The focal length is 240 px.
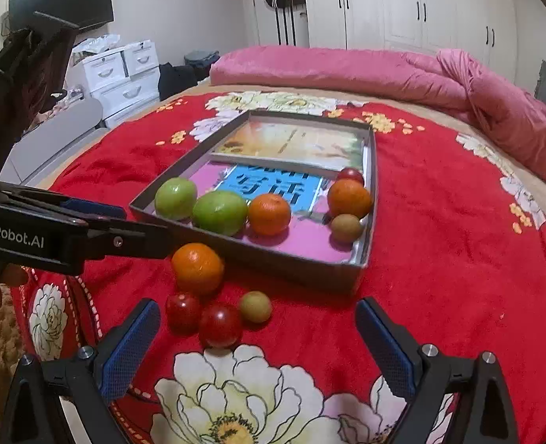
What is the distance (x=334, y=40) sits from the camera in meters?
1.963

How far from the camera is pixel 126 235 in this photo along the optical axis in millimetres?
102

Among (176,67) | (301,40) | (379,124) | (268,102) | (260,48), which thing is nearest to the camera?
(379,124)

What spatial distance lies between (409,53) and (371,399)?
1.348 m

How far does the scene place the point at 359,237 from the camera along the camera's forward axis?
199mm

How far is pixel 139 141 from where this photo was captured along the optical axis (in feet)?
1.303

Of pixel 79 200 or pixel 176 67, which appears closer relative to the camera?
pixel 79 200

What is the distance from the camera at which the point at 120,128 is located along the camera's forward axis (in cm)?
47.5

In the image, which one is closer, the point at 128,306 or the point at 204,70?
the point at 128,306

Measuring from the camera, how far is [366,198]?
204mm

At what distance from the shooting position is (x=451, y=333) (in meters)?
0.130

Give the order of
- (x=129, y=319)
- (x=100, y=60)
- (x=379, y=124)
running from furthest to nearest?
(x=100, y=60) > (x=379, y=124) > (x=129, y=319)

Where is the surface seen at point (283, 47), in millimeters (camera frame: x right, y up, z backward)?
(54, 701, -788)

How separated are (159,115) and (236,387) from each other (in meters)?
0.608

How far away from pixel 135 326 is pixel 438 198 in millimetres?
310

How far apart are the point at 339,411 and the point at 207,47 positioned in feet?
9.672

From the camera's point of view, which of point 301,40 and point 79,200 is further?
point 301,40

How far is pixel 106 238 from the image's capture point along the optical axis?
8.8 centimetres

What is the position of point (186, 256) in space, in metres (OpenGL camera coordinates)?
(-0.065, -0.026, -0.172)

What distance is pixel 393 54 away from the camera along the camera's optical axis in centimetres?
87.3

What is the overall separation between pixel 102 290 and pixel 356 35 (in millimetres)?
2787

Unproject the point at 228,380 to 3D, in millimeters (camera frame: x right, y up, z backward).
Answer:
(-28, -103, -131)

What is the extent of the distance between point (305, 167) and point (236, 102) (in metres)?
0.334
